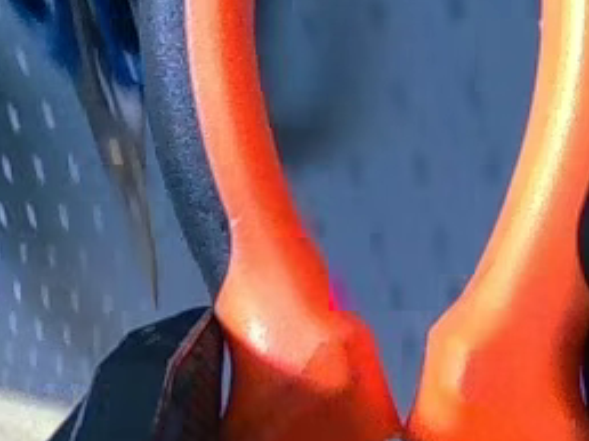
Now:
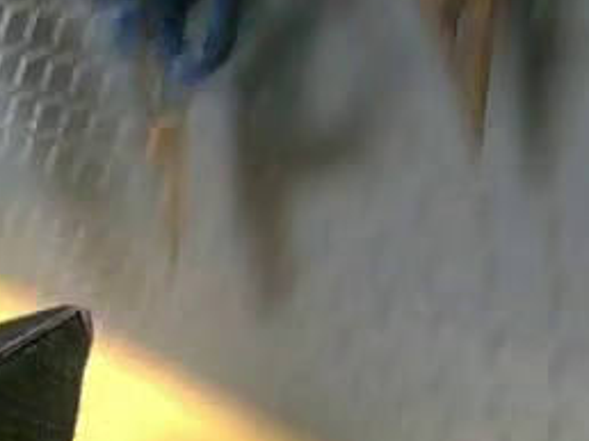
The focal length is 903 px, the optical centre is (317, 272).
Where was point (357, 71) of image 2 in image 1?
[310, 30]
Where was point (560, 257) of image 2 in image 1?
hidden
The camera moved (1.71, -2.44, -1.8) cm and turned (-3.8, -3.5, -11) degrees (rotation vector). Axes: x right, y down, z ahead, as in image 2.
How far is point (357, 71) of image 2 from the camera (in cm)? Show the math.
Match in image 1: (310, 30)
Lens distortion: small
With the camera's turn undone = (310, 30) rotated by (3.8, 3.5, 11) degrees = (419, -27)
Shift in y = -27 − 71 = -98 px
Pixels from centre = -27 − 272 = -299 px
Depth = (focal length × move down − pixels from centre × move ahead) / shift = (903 × (-2.44) − (-299) × (-1.8)) / (-98) = (-2203.32 − 538.2) / (-98) = -2741.52 / (-98) = 28.0 cm
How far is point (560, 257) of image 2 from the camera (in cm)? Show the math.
Match in image 1: hidden, so can't triangulate
Depth ≈ 26.6 cm
